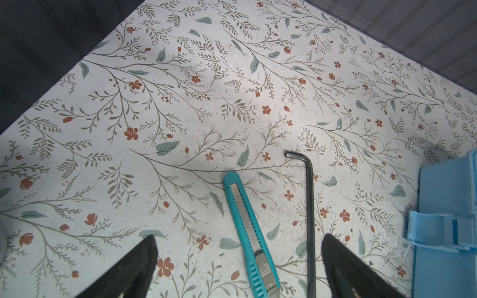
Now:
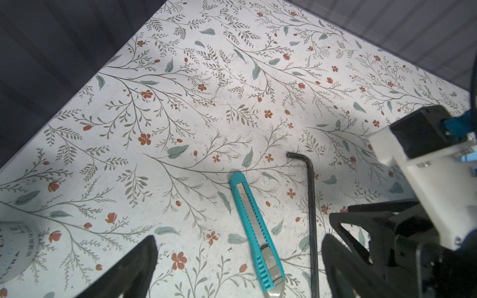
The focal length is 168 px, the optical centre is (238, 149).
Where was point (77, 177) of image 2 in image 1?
[54, 174]
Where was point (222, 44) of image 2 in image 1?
[219, 34]
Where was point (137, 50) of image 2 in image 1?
[126, 37]
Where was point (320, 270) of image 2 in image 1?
[318, 278]
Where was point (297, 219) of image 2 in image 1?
[295, 223]
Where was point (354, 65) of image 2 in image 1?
[357, 61]
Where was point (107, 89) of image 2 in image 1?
[92, 78]
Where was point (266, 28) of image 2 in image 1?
[266, 19]
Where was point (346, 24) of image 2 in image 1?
[349, 19]
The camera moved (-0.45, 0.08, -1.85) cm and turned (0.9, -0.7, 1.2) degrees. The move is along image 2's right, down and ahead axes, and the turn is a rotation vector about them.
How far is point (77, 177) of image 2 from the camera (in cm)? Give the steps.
Match in image 1: (54, 174)
Lens distortion: small
With the camera's turn undone = (54, 174) rotated by (-0.9, 0.7, -1.2) degrees = (59, 180)
Shift in x = 59 - 77 = -18 px
Pixels from centre = 59 - 238 = -179 px
Depth = (focal length * move right - pixels from centre * move ahead) / shift = (168 * (-0.45) - (-179) * (-1.85)) / (-18) = (-75.6 - 331.15) / (-18) = -406.75 / (-18) = 22.6 cm
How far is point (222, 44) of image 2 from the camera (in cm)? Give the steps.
Match in image 1: (219, 34)
Lens distortion: small, but non-square pixels can throw off triangulation
Depth by eye: about 34.7 cm
